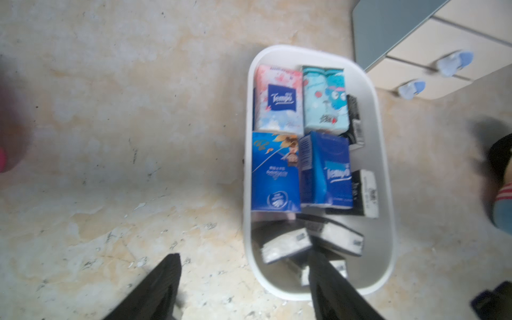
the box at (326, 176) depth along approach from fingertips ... 3.7 inches
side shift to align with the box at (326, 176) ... right: 3.1 inches
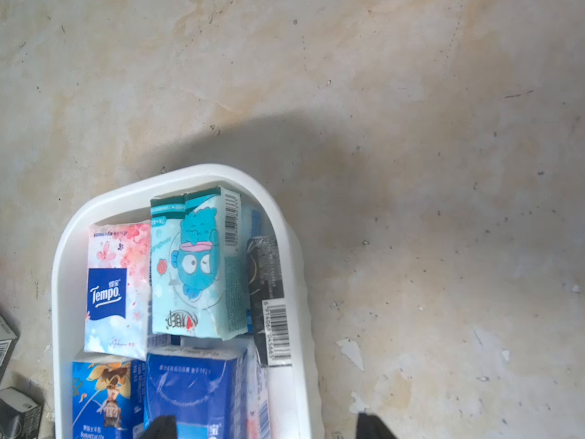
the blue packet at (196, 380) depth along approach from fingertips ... 2.1 inches
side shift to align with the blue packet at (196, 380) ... left: 1.1 inches
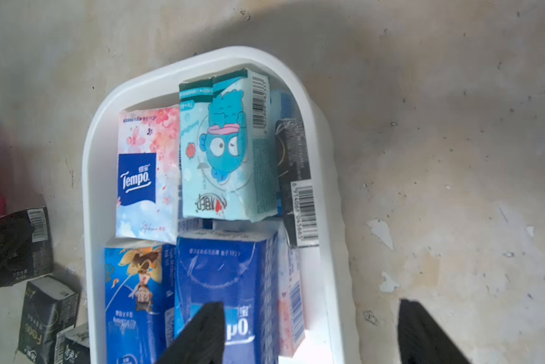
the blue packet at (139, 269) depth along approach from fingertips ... 2.5 inches
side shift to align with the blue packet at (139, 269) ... left: 3.6 inches
